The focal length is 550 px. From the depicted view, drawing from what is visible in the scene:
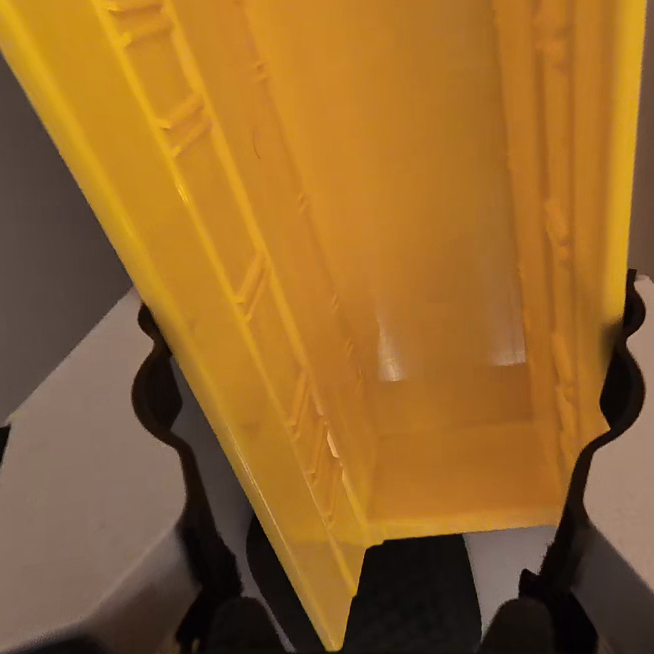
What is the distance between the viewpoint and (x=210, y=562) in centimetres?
8.1

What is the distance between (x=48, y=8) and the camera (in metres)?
0.10

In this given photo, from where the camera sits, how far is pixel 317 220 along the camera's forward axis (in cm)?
21.2

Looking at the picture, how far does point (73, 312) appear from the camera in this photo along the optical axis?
26.2 cm

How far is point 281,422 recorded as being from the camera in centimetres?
16.6

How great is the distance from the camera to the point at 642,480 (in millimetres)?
71

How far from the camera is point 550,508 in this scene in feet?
0.67

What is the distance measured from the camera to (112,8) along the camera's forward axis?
0.12 meters

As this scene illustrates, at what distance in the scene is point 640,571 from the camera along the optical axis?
6.0 centimetres
